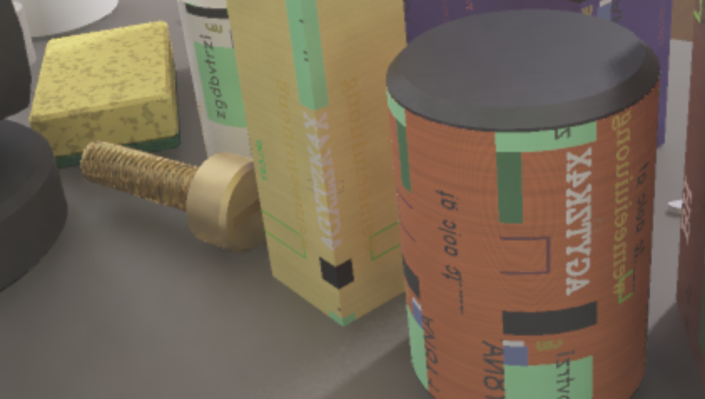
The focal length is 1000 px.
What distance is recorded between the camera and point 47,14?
2.073 ft

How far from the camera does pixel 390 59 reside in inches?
12.85

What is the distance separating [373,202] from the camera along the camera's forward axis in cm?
34.6

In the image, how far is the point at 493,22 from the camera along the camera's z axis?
300mm

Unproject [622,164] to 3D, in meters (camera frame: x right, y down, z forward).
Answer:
(0.069, -0.009, 0.263)

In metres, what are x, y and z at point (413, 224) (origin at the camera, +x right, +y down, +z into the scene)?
(0.017, 0.007, 0.289)

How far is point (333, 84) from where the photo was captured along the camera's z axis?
0.315 m

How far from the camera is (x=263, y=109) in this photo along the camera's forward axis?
340mm

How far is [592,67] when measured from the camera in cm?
26.7

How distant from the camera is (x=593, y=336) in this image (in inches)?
11.34

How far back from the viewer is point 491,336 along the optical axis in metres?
0.288
